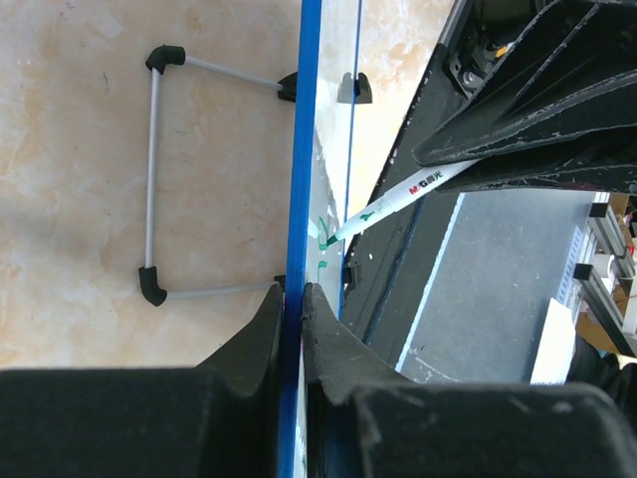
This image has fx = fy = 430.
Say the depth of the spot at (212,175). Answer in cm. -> 28.6
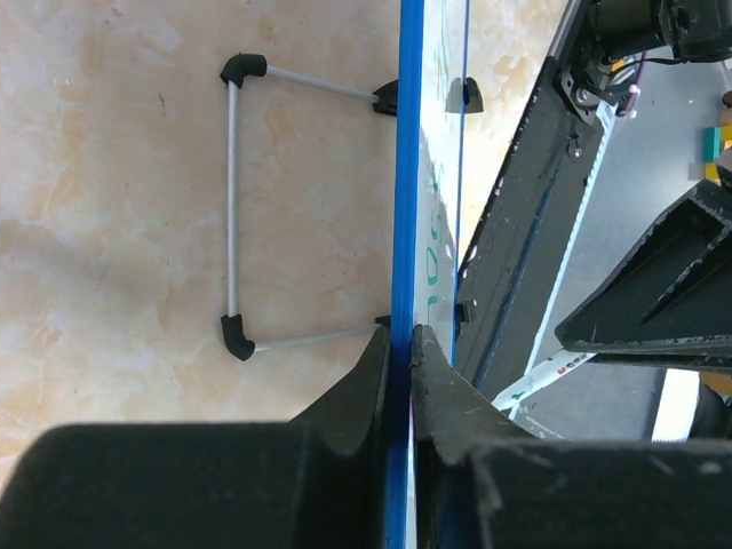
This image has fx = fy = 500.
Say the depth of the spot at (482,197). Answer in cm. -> 39.2
